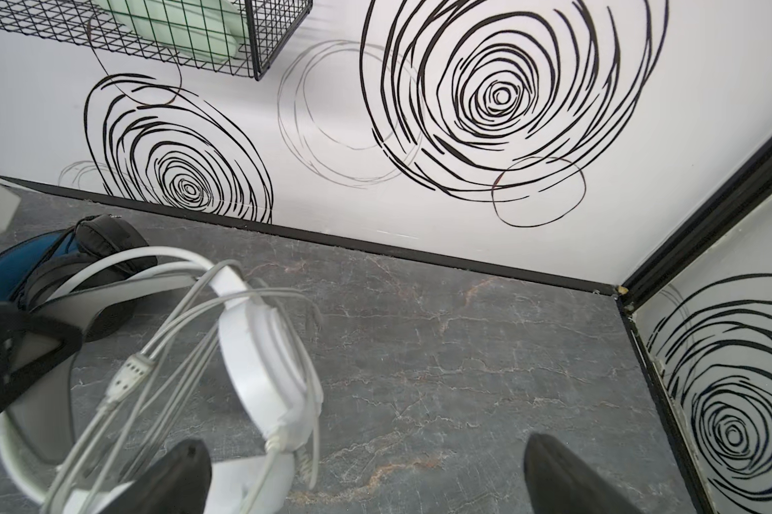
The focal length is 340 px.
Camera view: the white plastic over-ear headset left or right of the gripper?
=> left
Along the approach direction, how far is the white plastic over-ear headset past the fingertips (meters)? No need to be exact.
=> 0.08
